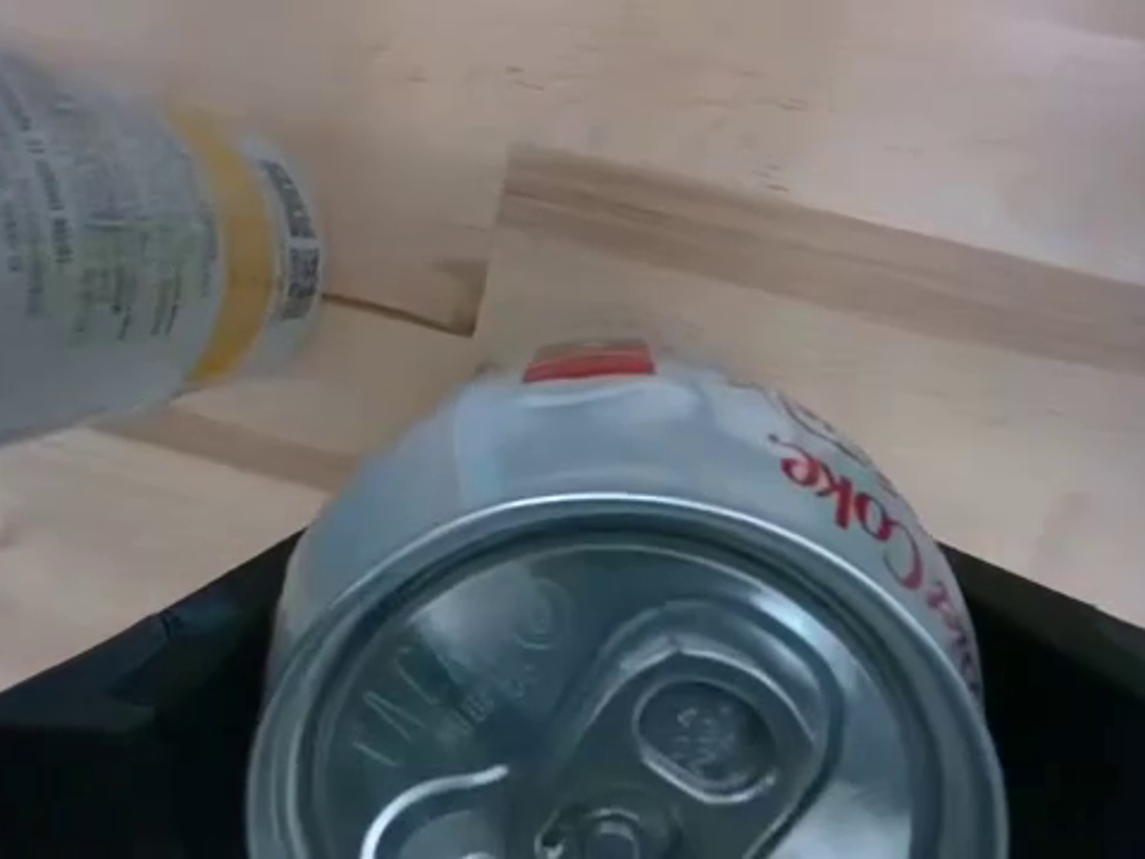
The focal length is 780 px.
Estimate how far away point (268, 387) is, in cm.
17.9
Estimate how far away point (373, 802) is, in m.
0.072
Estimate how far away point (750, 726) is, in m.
0.069
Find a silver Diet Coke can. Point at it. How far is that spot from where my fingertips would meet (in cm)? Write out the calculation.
Where the fingertips would meet: at (622, 554), depth ≈ 10.9 cm
Silver Diet Coke can: at (623, 657), depth ≈ 6.8 cm
Forward = object depth − fingertip depth = 6.8 − 10.9 = -4.1 cm
Right of the fingertips ≈ -0.4 cm
Down from the fingertips ≈ 0.2 cm
Total distance = √(forward² + right² + down²) = √((-4.1)² + (-0.4)² + 0.2²) = 4.1 cm
